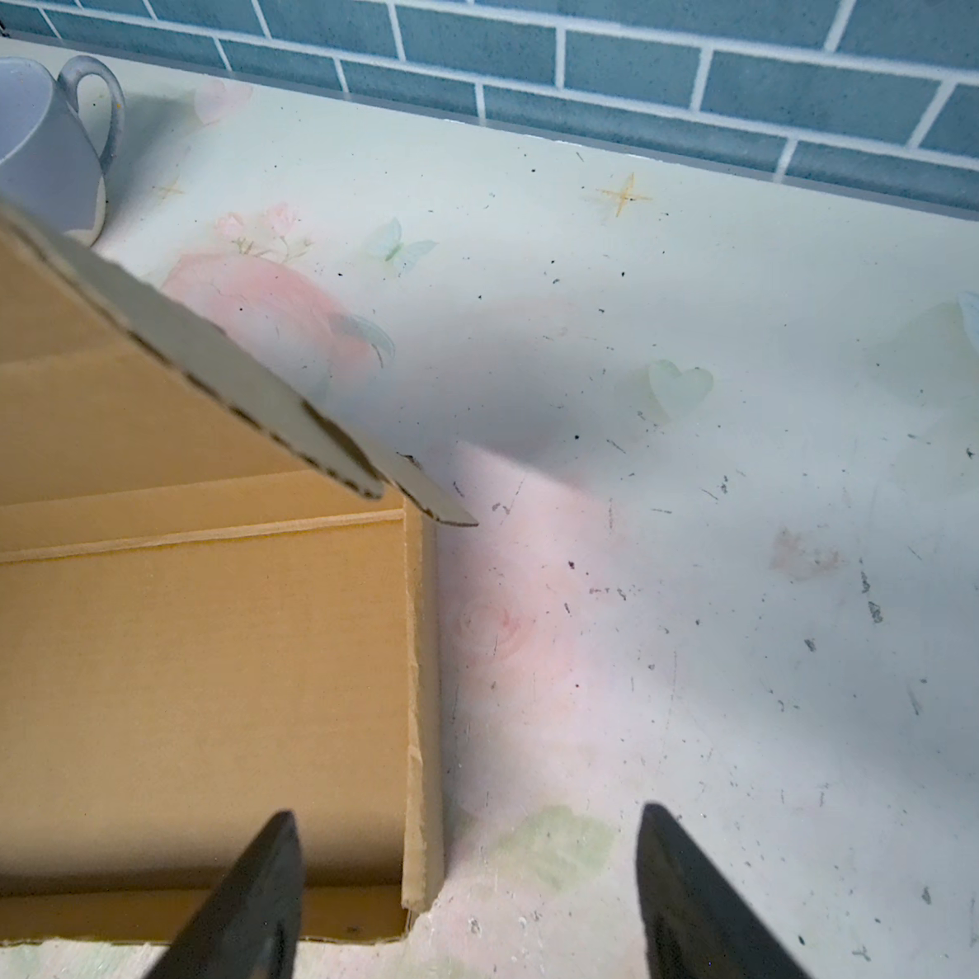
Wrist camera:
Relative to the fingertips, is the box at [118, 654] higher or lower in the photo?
higher
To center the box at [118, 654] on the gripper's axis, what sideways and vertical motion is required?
176 millimeters left; 102 millimeters down
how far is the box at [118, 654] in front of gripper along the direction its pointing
~163 millimeters
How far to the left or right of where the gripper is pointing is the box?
176 millimeters left
